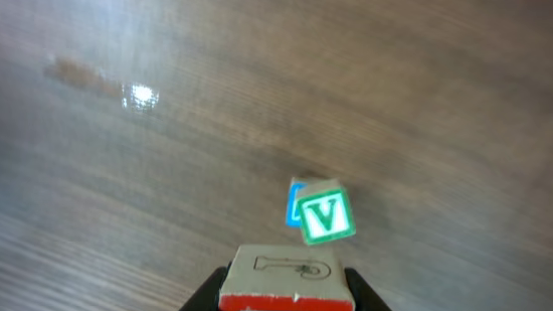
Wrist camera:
The depth at point (x=489, y=251) is 24.2 cm.
Seen from the camera, point (x=440, y=114) lies at a depth of 23.6 cm.
Between point (x=340, y=292) and point (x=381, y=189), the greater distance from the camera belongs to point (x=381, y=189).
From the look of it, point (x=185, y=103) is 25.2 cm from the camera.
From the look of it, point (x=200, y=276) is 26.6 cm from the camera.
The estimated depth of point (x=291, y=89) from the camera is 24.4 cm.
